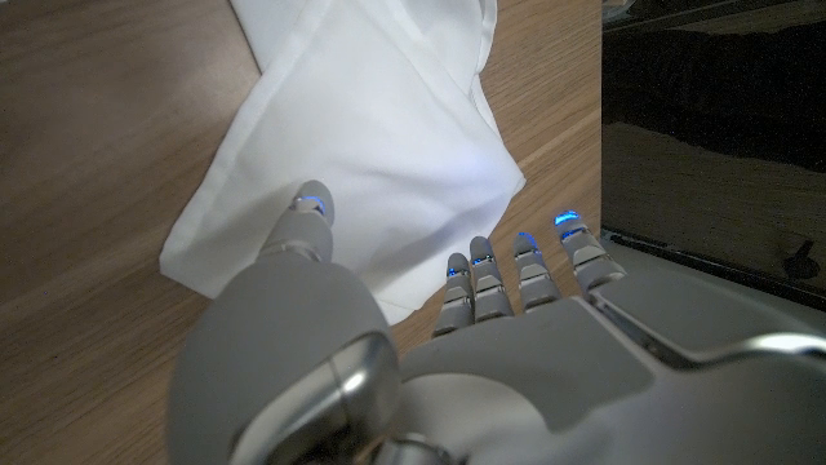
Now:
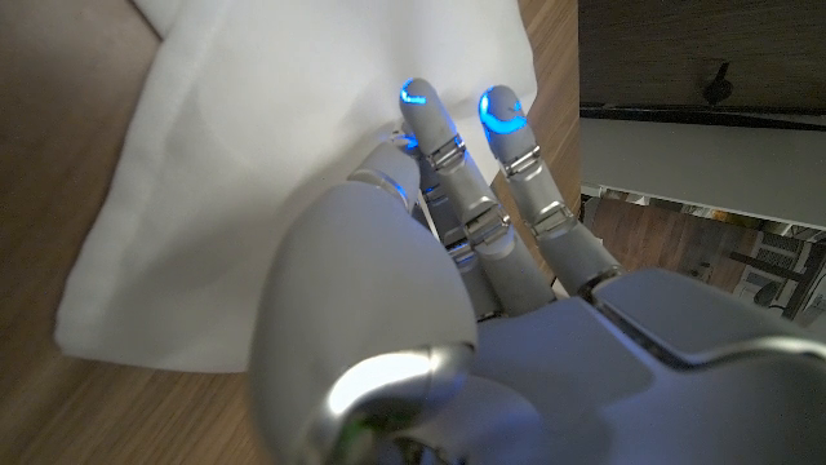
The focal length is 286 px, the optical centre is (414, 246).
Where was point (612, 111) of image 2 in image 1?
[675, 254]
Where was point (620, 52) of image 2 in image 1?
[687, 200]
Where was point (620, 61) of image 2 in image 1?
[686, 208]
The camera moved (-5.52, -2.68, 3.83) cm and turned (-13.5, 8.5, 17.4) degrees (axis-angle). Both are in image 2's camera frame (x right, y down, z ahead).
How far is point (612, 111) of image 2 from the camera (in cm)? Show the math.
Match in image 1: (675, 254)
Lens distortion: small, but non-square pixels can throw off triangulation
Depth ≈ 162.7 cm
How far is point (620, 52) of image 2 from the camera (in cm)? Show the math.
Match in image 1: (687, 200)
Lens distortion: small, but non-square pixels can throw off triangulation
Depth ≈ 135.1 cm
